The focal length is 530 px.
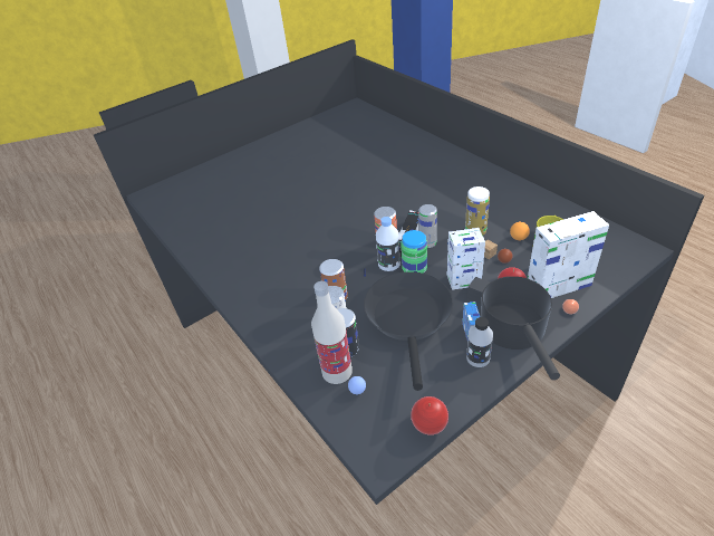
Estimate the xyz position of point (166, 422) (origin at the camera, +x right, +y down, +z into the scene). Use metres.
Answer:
(-0.774, 0.629, 2.157)

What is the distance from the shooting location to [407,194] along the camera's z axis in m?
1.865

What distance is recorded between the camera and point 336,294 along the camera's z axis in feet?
4.463

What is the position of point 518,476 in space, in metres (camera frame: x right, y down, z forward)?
(0.567, 0.732, 1.866)

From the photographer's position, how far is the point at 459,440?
6.514 ft

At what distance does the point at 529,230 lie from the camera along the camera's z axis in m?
1.612

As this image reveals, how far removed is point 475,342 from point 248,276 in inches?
28.96

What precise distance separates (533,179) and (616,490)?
3.599 ft

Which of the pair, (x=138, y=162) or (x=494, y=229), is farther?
(x=138, y=162)

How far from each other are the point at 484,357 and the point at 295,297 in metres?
0.568

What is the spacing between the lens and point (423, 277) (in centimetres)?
149.9

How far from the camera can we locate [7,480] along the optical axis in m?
2.030

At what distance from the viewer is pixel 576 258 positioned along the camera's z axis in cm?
136.9

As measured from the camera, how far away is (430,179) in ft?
6.315

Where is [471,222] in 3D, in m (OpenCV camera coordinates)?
(0.351, -0.139, 1.629)

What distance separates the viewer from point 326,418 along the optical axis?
1.236 meters

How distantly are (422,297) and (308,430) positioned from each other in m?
0.887

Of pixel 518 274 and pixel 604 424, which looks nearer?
pixel 518 274

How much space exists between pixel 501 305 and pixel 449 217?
421 millimetres

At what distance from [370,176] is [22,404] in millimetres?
1787

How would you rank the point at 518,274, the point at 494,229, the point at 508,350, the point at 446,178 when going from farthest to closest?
the point at 446,178
the point at 494,229
the point at 518,274
the point at 508,350

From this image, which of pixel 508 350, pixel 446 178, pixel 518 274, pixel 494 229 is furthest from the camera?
pixel 446 178

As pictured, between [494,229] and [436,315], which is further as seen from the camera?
[494,229]
